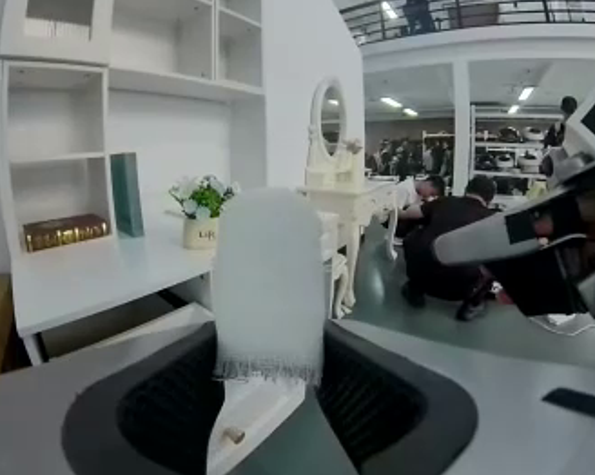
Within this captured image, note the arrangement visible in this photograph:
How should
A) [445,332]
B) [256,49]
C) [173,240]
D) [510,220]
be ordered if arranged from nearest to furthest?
[510,220]
[173,240]
[256,49]
[445,332]

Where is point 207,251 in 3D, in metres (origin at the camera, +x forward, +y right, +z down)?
(0.654, -0.219, 0.037)

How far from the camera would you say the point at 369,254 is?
2784 millimetres

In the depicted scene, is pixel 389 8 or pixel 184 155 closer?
pixel 184 155

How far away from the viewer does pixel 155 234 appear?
0.760 m

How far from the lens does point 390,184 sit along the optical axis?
2200 mm

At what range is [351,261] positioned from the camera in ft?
5.677

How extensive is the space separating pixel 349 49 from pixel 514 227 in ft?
9.104

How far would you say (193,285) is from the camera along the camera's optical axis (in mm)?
653

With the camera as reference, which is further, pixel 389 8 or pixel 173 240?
pixel 389 8

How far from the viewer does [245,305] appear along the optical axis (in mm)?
99

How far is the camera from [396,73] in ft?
13.220

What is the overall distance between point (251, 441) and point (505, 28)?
5.237 m

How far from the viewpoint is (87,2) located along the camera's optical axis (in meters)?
0.441

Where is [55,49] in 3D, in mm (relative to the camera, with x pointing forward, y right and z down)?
(424, -601, -446)

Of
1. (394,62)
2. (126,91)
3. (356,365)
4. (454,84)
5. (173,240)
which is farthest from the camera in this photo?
(394,62)

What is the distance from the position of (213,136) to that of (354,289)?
152.3cm

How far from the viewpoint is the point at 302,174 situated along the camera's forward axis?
1892 millimetres

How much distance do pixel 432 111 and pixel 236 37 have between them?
4.059 meters

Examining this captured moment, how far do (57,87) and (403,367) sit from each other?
1066 mm

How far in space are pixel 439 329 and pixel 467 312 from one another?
21.2cm

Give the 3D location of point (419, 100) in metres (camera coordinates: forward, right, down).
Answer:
(4.058, 2.109, -2.221)

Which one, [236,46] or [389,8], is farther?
[389,8]
